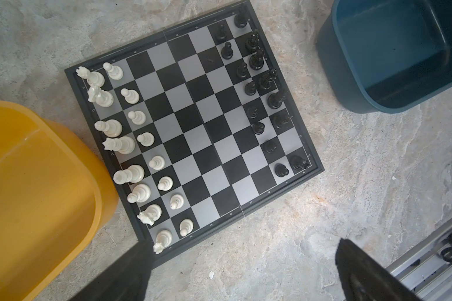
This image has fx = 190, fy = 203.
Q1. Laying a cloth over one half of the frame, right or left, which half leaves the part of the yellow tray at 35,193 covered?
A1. Left

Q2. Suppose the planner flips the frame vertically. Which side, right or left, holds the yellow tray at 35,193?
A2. Left

